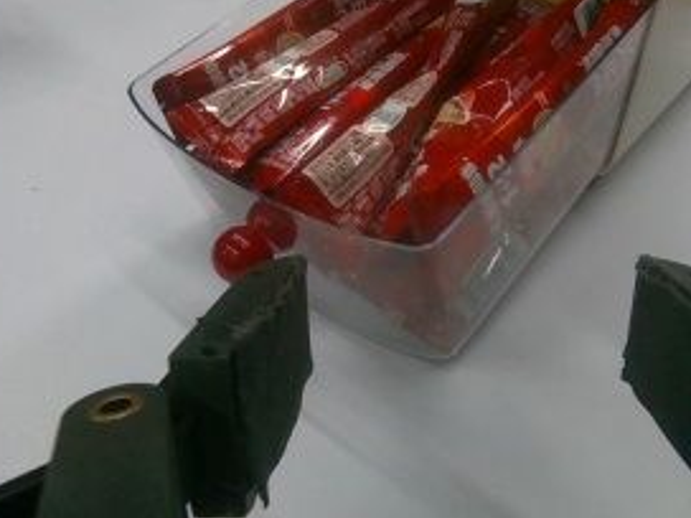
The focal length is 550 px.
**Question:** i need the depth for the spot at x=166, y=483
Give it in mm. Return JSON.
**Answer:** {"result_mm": 56}

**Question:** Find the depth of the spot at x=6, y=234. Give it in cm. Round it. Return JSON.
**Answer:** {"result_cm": 23}

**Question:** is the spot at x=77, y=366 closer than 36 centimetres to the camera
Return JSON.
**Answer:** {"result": true}

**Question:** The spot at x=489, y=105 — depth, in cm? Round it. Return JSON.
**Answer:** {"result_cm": 16}

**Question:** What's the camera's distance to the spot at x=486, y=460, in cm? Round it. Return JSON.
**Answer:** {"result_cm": 15}

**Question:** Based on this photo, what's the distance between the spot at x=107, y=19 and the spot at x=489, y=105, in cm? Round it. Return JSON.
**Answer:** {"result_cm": 32}

